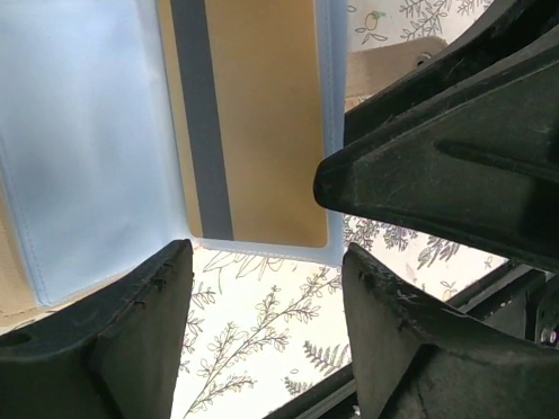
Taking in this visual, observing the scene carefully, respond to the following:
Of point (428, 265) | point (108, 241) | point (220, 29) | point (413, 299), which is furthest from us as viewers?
point (428, 265)

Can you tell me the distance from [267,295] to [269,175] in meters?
0.09

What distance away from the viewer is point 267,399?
0.24 meters

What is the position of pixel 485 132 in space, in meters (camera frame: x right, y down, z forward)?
(0.053, -0.020, 0.125)

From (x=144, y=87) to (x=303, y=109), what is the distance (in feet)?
0.21

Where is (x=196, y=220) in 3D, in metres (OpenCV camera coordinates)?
(-0.032, 0.004, 0.185)

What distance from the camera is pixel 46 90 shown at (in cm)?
14.7

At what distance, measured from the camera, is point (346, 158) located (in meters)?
0.13

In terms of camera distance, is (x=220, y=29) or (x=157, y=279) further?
(x=220, y=29)

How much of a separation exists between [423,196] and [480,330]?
54mm

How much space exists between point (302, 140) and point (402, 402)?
3.32 inches

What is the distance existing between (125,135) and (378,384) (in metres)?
0.12

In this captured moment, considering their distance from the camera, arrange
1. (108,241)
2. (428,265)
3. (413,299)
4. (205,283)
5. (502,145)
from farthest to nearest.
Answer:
(428,265), (205,283), (108,241), (502,145), (413,299)

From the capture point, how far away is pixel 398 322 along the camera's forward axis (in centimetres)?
8.5

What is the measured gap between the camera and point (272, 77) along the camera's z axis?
0.457ft

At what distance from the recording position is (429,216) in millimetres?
133

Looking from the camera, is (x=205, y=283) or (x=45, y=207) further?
(x=205, y=283)

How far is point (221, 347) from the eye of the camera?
8.43 inches

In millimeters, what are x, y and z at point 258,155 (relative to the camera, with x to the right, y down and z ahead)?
(-7, -17, 154)

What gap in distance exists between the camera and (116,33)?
0.16m

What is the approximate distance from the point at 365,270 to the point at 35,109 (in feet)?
0.36

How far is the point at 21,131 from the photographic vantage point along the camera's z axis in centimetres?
14.4

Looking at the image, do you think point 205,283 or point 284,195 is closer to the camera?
point 284,195
